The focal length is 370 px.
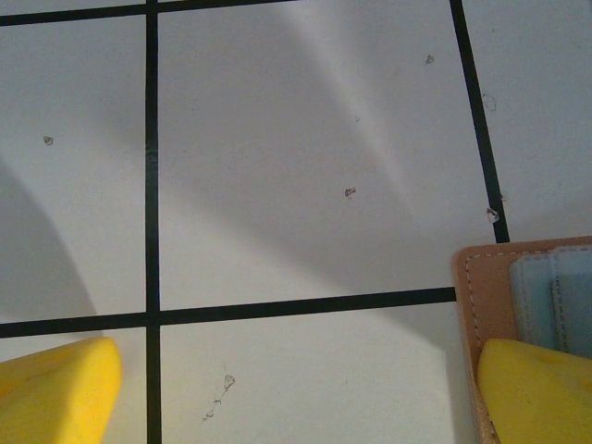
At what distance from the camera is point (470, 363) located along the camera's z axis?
0.097 meters

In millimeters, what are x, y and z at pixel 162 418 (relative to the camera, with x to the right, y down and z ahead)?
(-35, 52, 96)

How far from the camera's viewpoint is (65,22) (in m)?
0.120

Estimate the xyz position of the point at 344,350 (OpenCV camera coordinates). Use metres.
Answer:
(0.014, 0.034, 0.098)

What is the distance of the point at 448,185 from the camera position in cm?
10.6

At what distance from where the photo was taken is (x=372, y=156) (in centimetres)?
10.9

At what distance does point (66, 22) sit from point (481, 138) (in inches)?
5.45

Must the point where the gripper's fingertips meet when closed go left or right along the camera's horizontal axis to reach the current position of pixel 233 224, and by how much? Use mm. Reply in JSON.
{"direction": "left", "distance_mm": 19}

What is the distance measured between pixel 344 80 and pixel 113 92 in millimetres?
73

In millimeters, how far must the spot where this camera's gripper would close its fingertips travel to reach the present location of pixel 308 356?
5

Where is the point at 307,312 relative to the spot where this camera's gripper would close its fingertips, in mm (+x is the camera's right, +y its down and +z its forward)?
(2, -10, 7)

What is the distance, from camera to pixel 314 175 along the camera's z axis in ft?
0.354

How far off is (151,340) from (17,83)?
0.093 meters

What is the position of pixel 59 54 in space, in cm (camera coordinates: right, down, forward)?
(-7.6, -5.5, 11.8)

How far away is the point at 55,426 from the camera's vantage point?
0.070 meters

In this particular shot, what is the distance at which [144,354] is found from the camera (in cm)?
9.9

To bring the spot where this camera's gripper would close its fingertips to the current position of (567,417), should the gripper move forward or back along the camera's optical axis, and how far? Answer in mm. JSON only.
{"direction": "back", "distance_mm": 28}

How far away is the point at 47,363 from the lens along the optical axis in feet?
0.249

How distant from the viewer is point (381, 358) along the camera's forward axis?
98 mm

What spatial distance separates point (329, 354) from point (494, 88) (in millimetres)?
94

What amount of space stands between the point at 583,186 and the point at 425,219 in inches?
1.87

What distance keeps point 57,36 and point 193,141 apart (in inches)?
2.38
